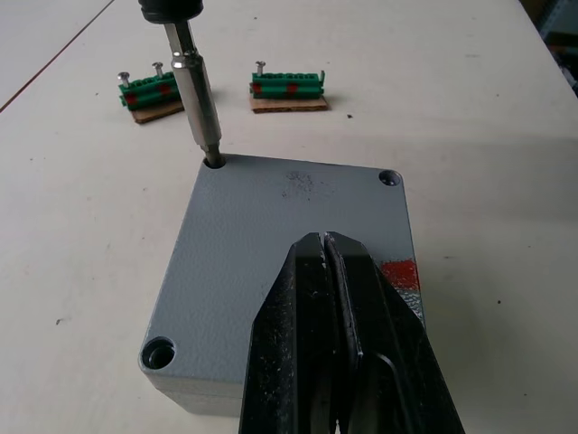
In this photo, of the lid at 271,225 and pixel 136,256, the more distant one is pixel 136,256.
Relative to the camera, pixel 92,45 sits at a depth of 266 millimeters.
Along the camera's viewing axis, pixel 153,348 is 89 millimeters out.
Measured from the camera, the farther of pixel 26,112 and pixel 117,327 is pixel 26,112.
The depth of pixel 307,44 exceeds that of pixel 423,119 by 44 millimeters.
